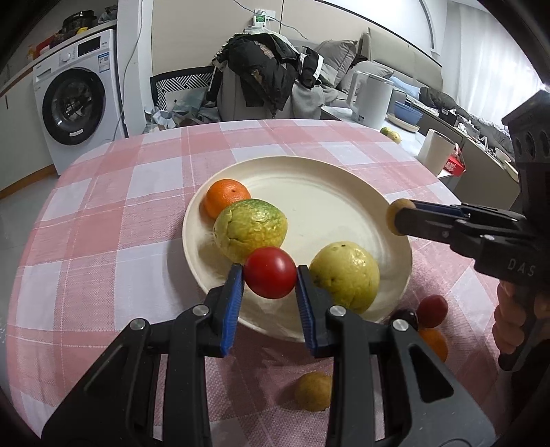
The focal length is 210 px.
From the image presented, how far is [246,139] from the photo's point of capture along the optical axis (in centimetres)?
37.8

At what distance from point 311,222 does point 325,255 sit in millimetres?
96

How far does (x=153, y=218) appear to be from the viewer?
0.220 metres

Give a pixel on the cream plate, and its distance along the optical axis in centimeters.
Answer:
[330,192], 28.3 centimeters

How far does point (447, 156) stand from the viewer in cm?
56.3

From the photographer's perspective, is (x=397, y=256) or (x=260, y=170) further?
(x=260, y=170)

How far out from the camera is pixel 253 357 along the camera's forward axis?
0.442ft

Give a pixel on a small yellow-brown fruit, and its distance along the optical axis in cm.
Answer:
[314, 392], 9.8 cm

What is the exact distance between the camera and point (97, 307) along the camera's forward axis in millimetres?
133

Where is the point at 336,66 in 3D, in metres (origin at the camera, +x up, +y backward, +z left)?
(1.278, -1.409, -0.568)

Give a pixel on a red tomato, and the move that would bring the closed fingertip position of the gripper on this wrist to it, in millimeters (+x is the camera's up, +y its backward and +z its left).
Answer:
(270, 272), offset (4, 19, -1)

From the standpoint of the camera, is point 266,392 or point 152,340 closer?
point 152,340

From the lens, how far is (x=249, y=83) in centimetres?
104.5

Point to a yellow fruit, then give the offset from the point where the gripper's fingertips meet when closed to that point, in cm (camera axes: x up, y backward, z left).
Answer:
(345, 271), offset (-0.2, 0.1, -5.0)

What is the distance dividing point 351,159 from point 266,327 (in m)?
0.341

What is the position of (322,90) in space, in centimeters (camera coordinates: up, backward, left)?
(87.5, -125.9, -36.9)

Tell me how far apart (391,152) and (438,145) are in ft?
1.197

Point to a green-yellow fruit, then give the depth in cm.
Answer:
(250, 228), 15.5 cm

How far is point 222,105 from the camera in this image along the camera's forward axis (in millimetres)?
1522

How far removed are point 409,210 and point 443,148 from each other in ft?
2.438

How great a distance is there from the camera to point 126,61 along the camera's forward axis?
86.7 centimetres
